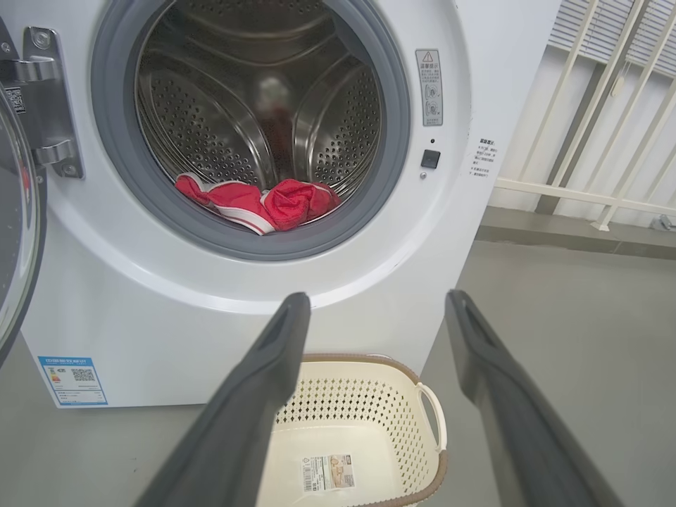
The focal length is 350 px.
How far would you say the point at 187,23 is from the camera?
0.641 meters

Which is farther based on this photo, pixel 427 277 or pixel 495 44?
pixel 427 277

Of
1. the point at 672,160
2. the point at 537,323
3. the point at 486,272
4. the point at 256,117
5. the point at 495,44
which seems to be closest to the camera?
the point at 495,44

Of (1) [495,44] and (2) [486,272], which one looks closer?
(1) [495,44]

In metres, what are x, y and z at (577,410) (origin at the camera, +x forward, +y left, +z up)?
(0.691, -0.538, -0.356)

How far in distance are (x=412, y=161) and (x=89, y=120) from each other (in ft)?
1.187

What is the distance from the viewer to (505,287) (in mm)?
1122

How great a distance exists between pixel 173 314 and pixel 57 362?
0.189m

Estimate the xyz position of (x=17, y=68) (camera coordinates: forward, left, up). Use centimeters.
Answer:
(31.7, 27.5, 16.0)

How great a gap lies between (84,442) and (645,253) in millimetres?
2270

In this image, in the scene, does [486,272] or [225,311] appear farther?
[486,272]

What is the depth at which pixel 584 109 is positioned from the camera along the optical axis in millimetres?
1427

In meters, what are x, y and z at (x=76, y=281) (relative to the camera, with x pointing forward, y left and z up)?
(0.449, 0.321, -0.035)

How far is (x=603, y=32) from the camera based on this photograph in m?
1.249

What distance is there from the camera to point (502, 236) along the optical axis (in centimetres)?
146.9

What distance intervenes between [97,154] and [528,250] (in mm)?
1519

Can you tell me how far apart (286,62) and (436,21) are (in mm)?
389

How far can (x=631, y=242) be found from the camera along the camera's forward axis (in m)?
1.555

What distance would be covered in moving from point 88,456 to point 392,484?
467mm

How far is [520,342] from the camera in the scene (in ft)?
2.880

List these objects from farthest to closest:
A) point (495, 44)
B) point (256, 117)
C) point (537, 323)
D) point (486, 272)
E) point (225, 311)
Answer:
point (486, 272) > point (537, 323) > point (256, 117) > point (225, 311) > point (495, 44)

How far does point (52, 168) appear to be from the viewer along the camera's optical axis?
1.302 ft

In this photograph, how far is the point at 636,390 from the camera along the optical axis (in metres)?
0.762
